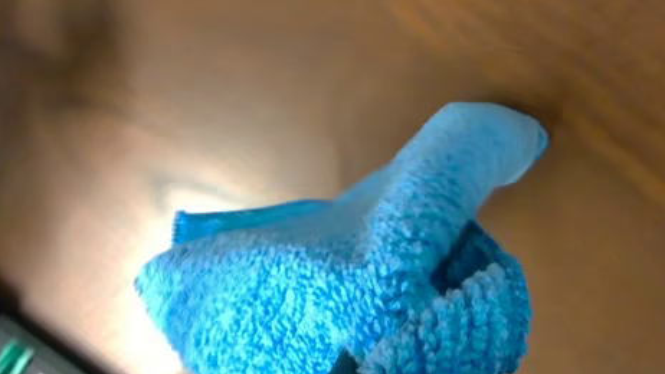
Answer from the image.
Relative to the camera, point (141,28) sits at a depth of 40.4 cm.
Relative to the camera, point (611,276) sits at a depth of 34.4 cm.
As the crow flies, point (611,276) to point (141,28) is 42.9 cm.
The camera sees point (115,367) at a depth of 41.5 cm.
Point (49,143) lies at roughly 42.1 cm from the camera.
